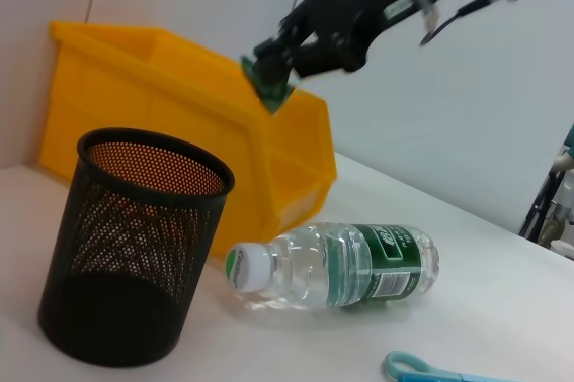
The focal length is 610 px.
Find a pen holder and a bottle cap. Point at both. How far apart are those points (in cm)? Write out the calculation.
Pen holder: pixel (145, 206), depth ~ 29.7 cm
Bottle cap: pixel (248, 262), depth ~ 37.6 cm
Gap across the image ~ 5.8 cm
Depth gap = 37.6 - 29.7 = 7.9 cm
Total distance = sqrt(gap across the image**2 + depth gap**2) = sqrt(5.8**2 + 7.9**2) = 9.8 cm
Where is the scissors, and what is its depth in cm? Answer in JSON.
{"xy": [417, 374], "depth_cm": 39.5}
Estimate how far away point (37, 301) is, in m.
0.354
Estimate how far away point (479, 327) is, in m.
0.513
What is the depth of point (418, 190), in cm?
82.2
